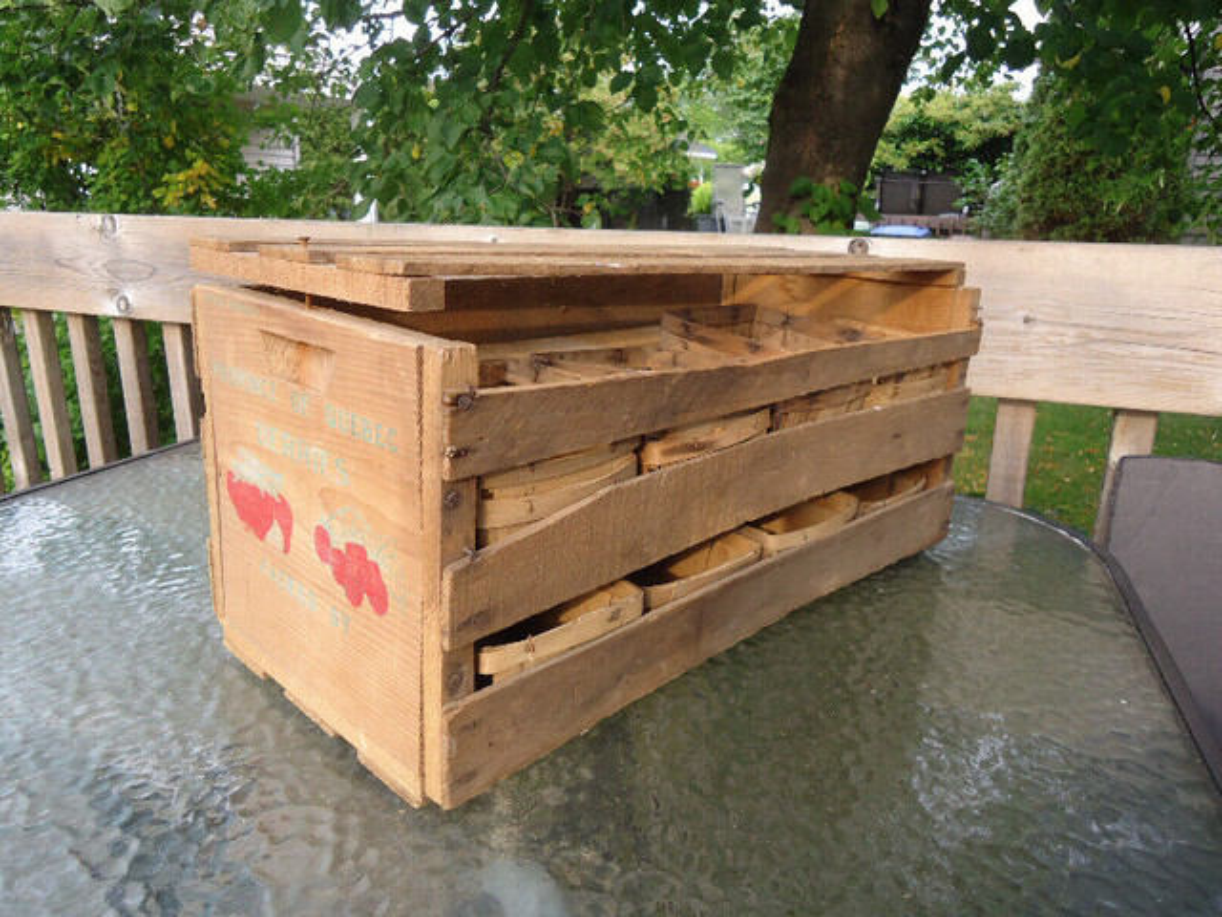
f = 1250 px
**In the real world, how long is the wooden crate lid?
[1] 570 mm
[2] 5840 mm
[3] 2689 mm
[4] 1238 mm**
[1] 570 mm

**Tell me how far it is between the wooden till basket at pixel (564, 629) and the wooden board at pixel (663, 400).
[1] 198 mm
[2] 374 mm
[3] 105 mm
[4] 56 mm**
[1] 198 mm

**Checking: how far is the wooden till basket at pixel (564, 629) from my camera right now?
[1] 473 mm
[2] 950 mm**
[2] 950 mm

